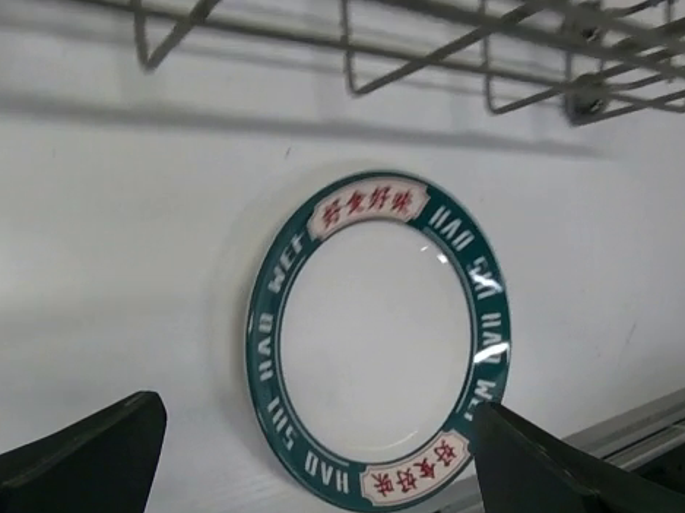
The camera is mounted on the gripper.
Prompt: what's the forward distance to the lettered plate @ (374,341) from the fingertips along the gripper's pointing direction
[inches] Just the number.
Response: 5.5

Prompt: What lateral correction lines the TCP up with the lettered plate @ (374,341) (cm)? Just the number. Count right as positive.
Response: 2.7

